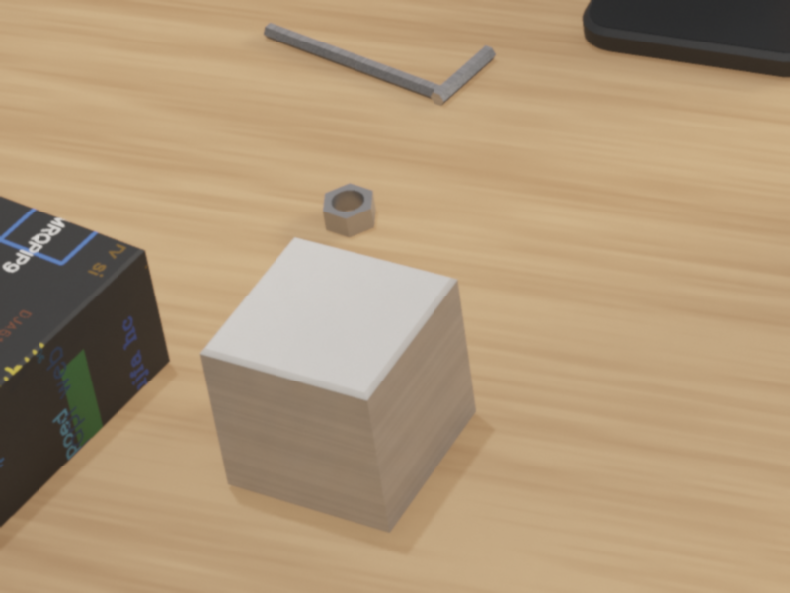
distance camera to the nut @ (346, 203) (cm): 82.4
the block @ (340, 382) range from camera (cm): 70.8
point-to-point distance the block @ (340, 382)–the point at (252, 485) (cm): 5.1
